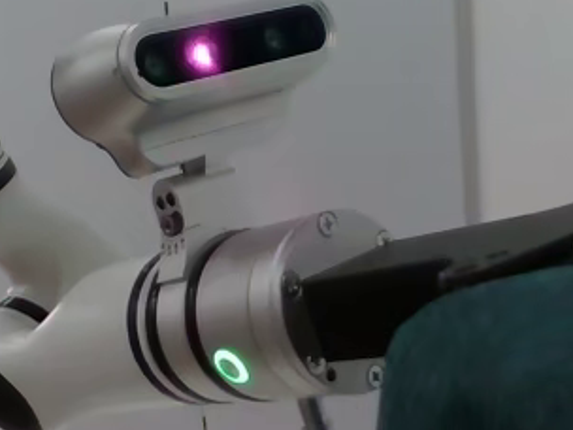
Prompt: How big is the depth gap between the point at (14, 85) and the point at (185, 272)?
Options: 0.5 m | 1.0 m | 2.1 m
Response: 1.0 m

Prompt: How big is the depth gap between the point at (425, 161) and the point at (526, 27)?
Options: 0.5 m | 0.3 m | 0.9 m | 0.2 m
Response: 0.2 m

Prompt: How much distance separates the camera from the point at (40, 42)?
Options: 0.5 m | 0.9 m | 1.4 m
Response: 1.4 m

